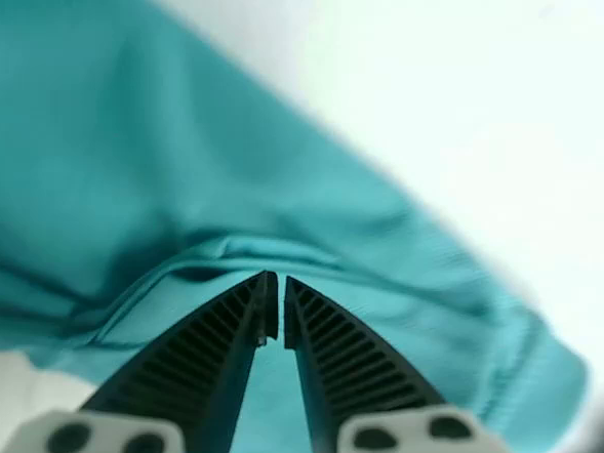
Q1. From where this photo was taken, how far away is the point at <297, 79>? In cm, please. No need to be exact. Just the number.
A1. 16

Q2. Camera distance of the point at <67, 225>? In cm, please. No need to be exact. Just the number.
A2. 15

Q3. Which is nearer to us in this shot, the point at <87, 137> or the point at <443, 355>?
A3. point at <87, 137>

